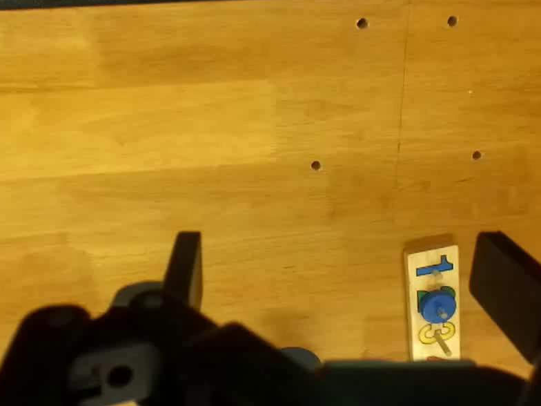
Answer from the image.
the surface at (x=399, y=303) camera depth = 55.9cm.
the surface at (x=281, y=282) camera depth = 52.7cm.
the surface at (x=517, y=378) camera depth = 9.8cm.
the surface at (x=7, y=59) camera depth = 42.8cm.
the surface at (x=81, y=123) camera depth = 45.4cm.
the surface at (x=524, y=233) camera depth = 54.8cm.
